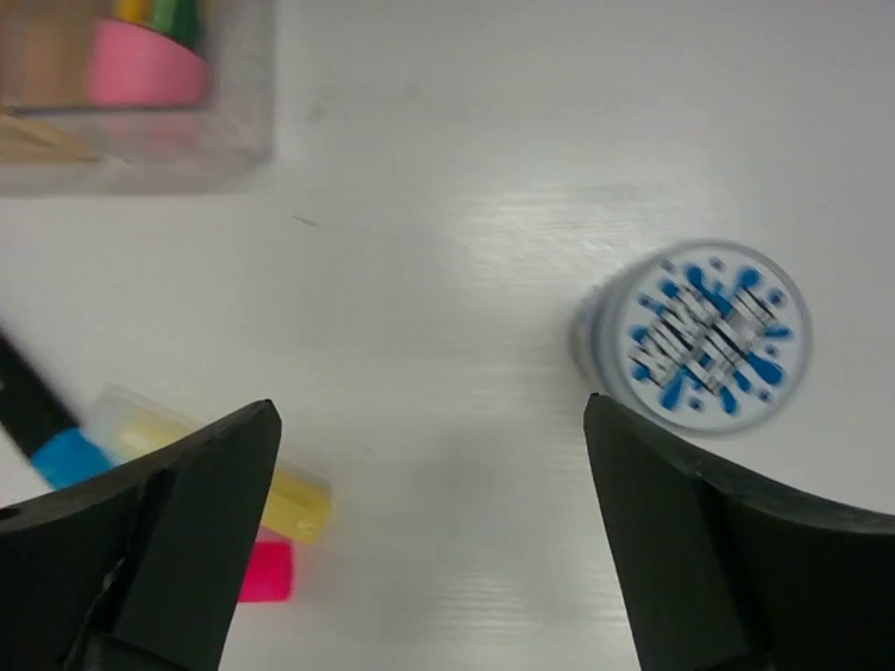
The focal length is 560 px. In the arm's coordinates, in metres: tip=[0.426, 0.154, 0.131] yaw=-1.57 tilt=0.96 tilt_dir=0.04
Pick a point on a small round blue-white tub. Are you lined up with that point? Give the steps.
Small round blue-white tub: at (695, 336)
Spot straight below the gripper: (454, 401)
Error right in the image ≈ 0.083 m
Error up in the image ≈ 0.022 m
Image right, in the arm's axes = (cos(yaw), sin(yaw)) = (cos(-1.57), sin(-1.57)) = (0.001, -1.000)
Image up, in the arm's axes = (-sin(yaw), cos(yaw)) = (1.000, 0.001)
Move = error right × image right + error up × image up = 0.083 × (0.001, -1.000) + 0.022 × (1.000, 0.001) = (0.022, -0.083) m
Target = tip + move = (0.426, 0.154) + (0.022, -0.083) = (0.448, 0.071) m
Length of the move = √(0.022² + (-0.083)²) = 0.086 m
Lined up (within 0.02 m)? 0.086 ≥ 0.02, so no
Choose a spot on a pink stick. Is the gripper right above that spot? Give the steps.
Pink stick: at (140, 63)
Spot straight below the gripper: (454, 401)
Error right in the image ≈ -0.115 m
Error up in the image ≈ 0.132 m
Image right, in the arm's axes = (cos(yaw), sin(yaw)) = (cos(-1.57), sin(-1.57)) = (0.001, -1.000)
Image up, in the arm's axes = (-sin(yaw), cos(yaw)) = (1.000, 0.001)
Move = error right × image right + error up × image up = -0.115 × (0.001, -1.000) + 0.132 × (1.000, 0.001) = (0.132, 0.115) m
Target = tip + move = (0.426, 0.154) + (0.132, 0.115) = (0.558, 0.269) m
Length of the move = √(0.132² + 0.115²) = 0.175 m
Lined up (within 0.02 m)? 0.175 ≥ 0.02, so no
